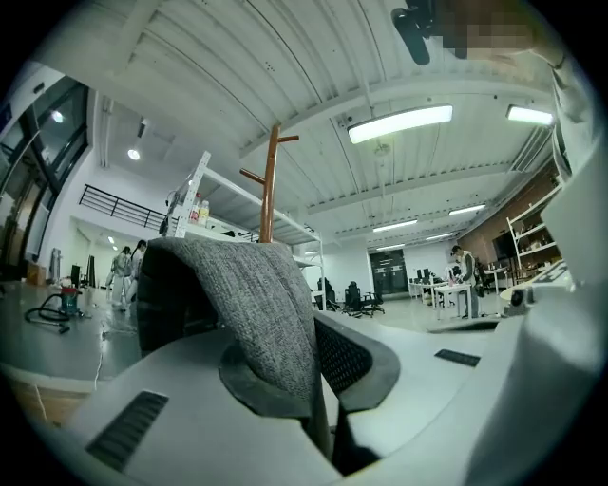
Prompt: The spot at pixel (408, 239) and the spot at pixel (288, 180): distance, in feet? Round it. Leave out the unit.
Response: 18

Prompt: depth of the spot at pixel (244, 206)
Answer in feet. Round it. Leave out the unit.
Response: 4

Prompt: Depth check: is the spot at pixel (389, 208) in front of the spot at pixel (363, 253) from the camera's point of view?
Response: Yes

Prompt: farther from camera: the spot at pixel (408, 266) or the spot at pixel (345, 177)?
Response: spot at pixel (408, 266)

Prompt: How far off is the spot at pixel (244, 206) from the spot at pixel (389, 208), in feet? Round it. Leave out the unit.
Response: 12

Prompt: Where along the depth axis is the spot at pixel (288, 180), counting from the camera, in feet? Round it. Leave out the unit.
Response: 8

